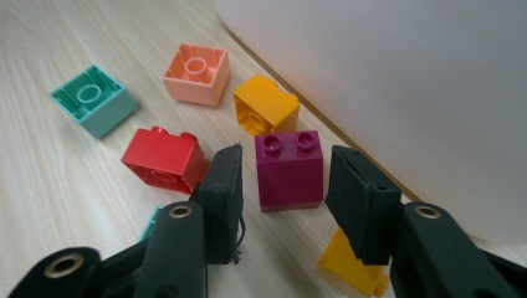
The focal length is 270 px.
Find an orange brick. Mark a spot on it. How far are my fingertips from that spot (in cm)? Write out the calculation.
Where the fingertips would meet: at (284, 164), depth ~ 11.2 cm
Orange brick: at (267, 104), depth ~ 13.9 cm
Ahead = object depth - fingertip depth = 13.9 - 11.2 = 2.7 cm
Right of the fingertips ~ -0.6 cm
Down from the fingertips ~ -2.9 cm
Total distance = sqrt(ahead**2 + right**2 + down**2) = sqrt(2.7**2 + (-0.6)**2 + (-2.9)**2) = 4.0 cm
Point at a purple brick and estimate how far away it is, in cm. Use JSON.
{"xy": [288, 168], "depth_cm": 12.2}
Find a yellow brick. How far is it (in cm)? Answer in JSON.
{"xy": [351, 266], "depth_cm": 10.2}
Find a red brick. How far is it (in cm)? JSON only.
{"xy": [162, 157], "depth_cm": 12.5}
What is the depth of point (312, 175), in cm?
12.1
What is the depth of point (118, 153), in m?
0.16
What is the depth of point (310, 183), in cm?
12.5
